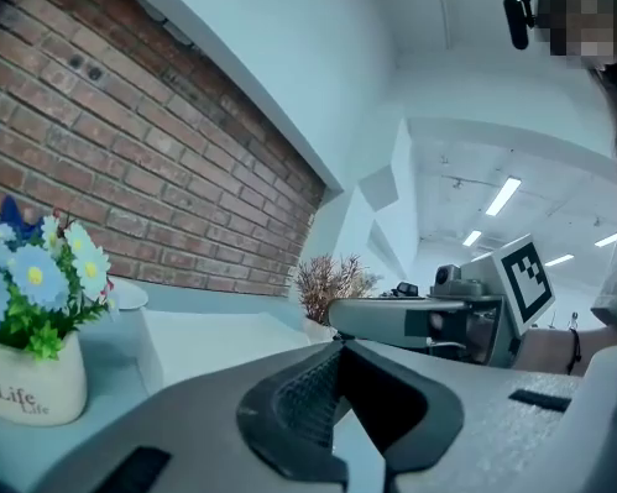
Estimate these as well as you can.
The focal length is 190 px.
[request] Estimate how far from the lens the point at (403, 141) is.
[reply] Maybe 1.057 m.
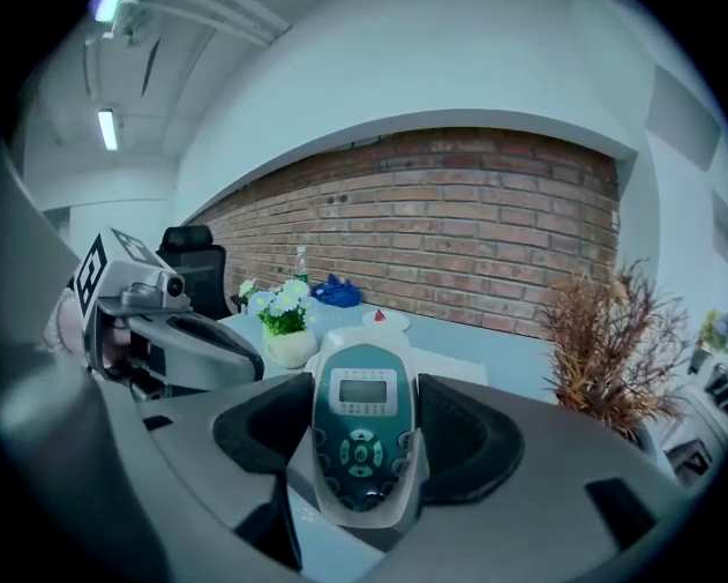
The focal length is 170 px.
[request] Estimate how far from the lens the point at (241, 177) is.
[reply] Maybe 0.838 m.
